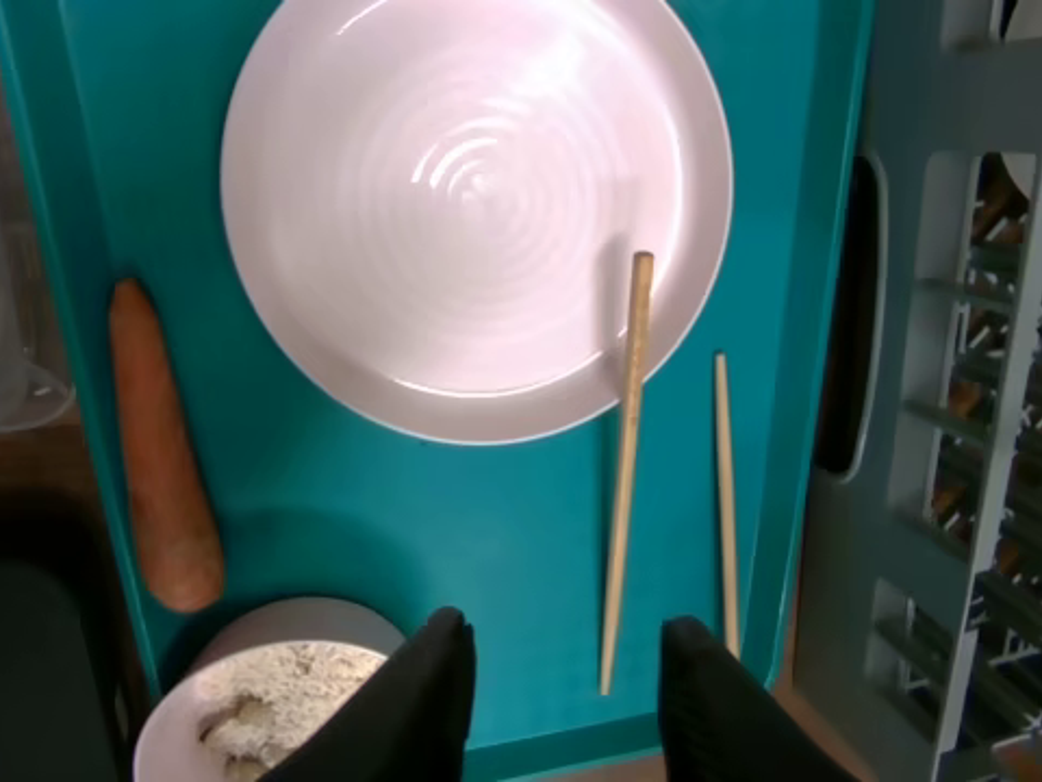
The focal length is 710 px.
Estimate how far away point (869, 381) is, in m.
0.313
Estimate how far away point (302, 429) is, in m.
0.287
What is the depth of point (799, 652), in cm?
39.7
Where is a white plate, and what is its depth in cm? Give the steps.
Position in the image: (476, 142)
Opposite edges: (226, 221), (728, 221)
Size in the image = 728 - 226 = 502 px
Actual size: about 18.6 cm
Distance from the camera = focal length * actual size / size in the image = 710 * 18.6 / 502 = 26.3 cm
